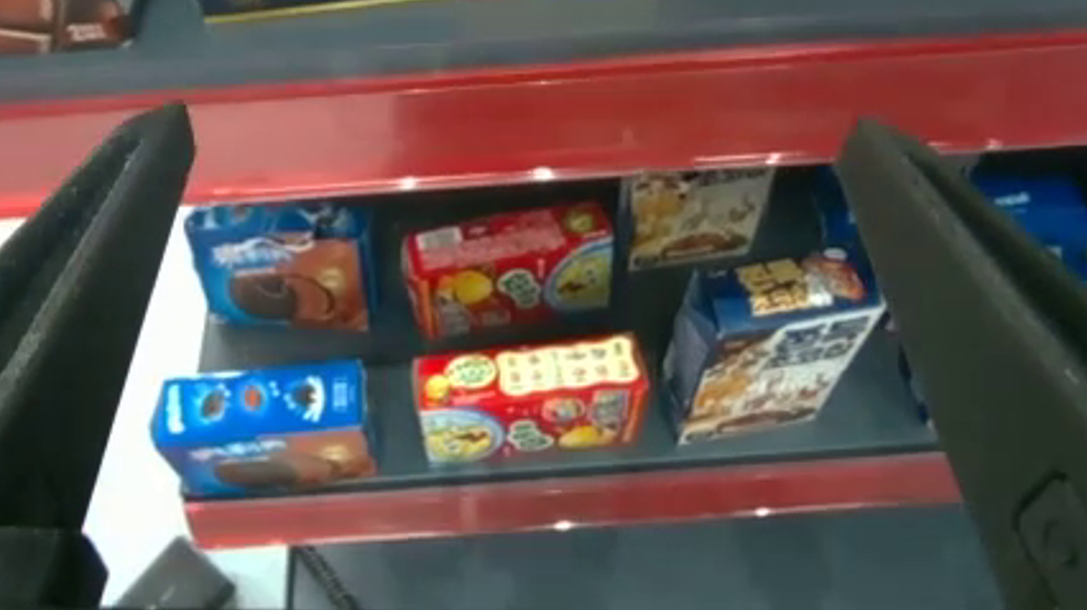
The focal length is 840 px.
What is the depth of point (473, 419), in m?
0.517
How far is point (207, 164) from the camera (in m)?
0.266
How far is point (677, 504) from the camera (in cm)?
56.2
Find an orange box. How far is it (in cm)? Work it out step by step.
Position in the image: (514, 401)
Endpoints: (419, 412), (647, 386)
Size in pixels = sqrt((647 - 419)^2 + (412 - 386)^2) = 229 px
Real size ≈ 14.0 cm
Distance from the camera = focal length * real size / size in pixels = 840 * 14.0 / 229 = 51.4 cm
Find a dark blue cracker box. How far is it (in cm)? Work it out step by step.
Position in the image: (258, 430)
Endpoints: (153, 442), (363, 419)
Size in pixels = sqrt((363 - 153)^2 + (442 - 419)^2) = 211 px
Real size ≈ 12.8 cm
Distance from the camera = focal length * real size / size in pixels = 840 * 12.8 / 211 = 51.0 cm
